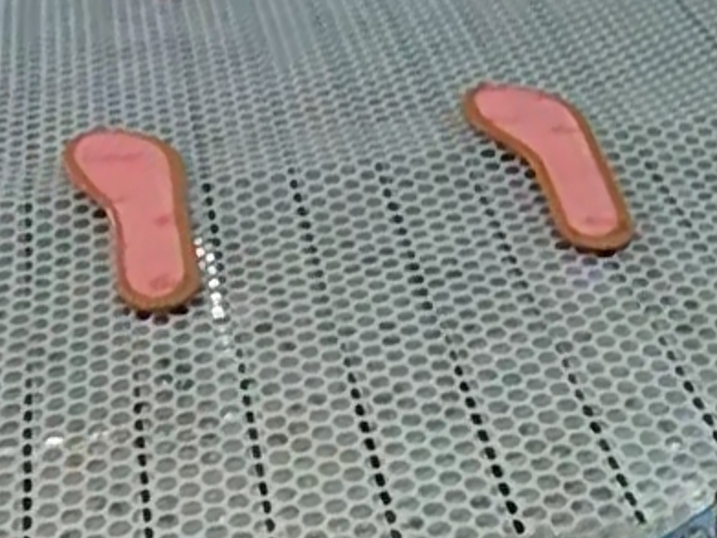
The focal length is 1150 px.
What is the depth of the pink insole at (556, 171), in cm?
84.1
